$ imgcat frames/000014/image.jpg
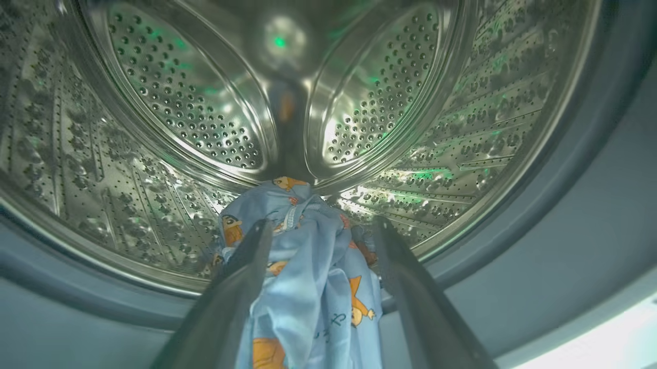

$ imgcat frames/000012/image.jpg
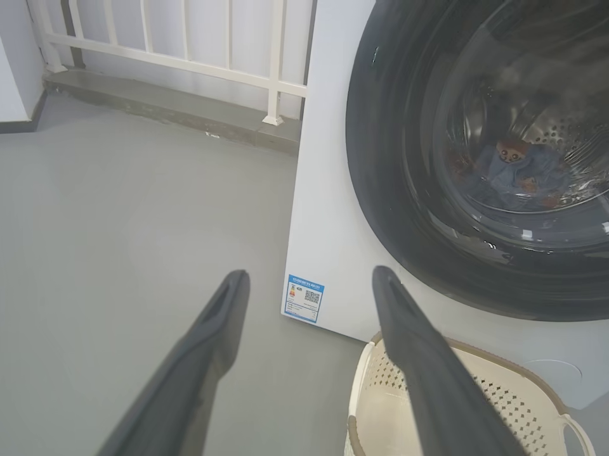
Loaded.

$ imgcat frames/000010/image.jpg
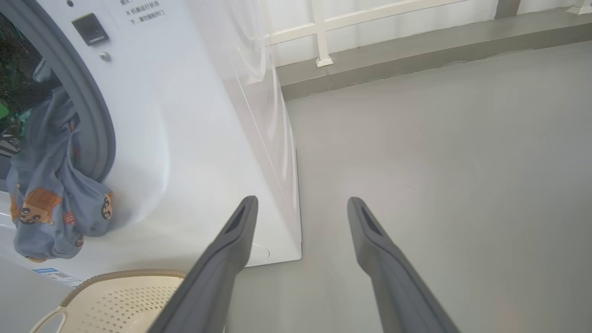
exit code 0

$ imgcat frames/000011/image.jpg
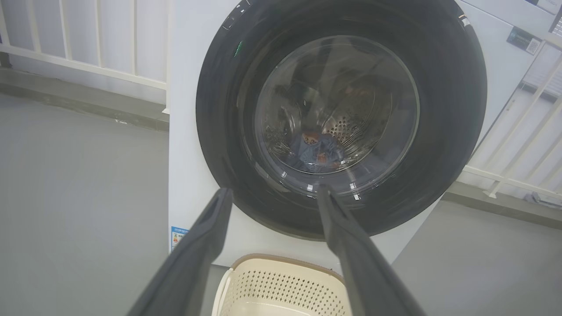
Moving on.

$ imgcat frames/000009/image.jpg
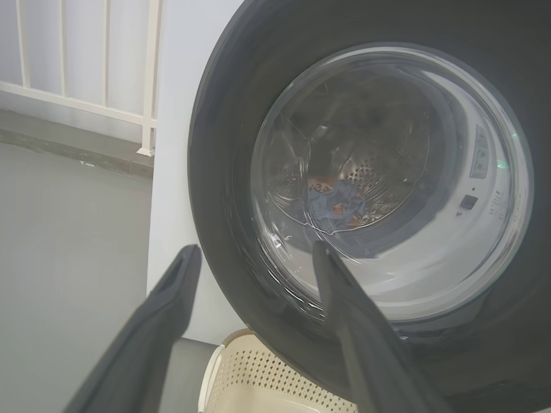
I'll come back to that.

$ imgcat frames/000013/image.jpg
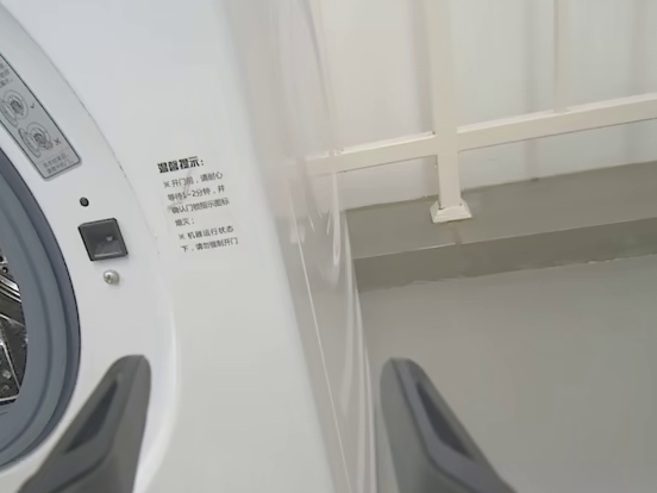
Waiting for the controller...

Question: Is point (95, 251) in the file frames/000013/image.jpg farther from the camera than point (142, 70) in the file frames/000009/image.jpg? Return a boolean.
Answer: False

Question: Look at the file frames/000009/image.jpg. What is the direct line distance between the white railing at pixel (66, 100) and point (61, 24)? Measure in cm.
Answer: Approx. 27.1 cm

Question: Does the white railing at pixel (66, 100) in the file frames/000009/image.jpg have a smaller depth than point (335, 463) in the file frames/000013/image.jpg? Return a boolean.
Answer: False

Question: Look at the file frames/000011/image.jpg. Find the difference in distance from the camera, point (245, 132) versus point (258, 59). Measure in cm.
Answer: Approx. 5.6 cm

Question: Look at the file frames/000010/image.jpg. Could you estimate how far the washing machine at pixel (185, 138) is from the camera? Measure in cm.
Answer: Approx. 23.4 cm

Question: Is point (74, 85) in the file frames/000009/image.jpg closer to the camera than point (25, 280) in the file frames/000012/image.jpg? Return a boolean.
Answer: False

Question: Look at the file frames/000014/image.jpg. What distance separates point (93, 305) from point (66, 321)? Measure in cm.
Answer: Approx. 2.0 cm

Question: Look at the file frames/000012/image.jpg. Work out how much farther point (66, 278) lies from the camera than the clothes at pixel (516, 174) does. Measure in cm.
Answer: Approx. 20.3 cm

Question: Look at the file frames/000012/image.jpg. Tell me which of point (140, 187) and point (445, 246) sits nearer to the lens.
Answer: Point (445, 246)

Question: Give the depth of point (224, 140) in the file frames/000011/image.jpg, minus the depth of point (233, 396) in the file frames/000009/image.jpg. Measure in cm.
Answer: -13.7 cm

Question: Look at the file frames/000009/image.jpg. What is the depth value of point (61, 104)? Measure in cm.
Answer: Approx. 105.3 cm

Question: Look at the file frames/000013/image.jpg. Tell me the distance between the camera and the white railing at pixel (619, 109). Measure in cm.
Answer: Approx. 98.8 cm

